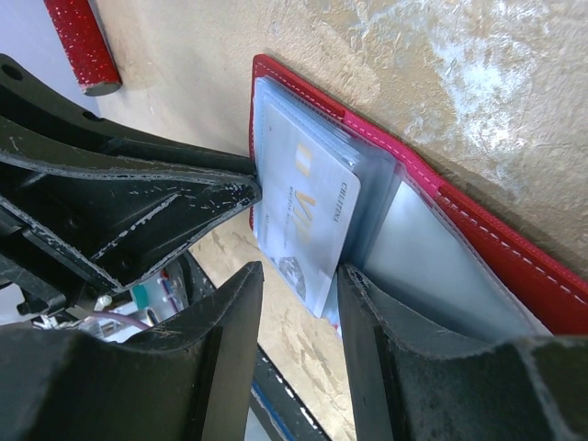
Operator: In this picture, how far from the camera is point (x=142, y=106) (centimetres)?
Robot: 33.9
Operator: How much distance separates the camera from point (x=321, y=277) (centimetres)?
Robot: 14.9
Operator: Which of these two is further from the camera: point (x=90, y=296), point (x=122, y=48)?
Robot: point (x=122, y=48)
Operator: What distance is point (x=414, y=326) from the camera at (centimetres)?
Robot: 8.1
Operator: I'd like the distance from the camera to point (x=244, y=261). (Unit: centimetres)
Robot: 26.0
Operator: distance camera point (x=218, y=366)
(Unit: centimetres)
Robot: 7.4
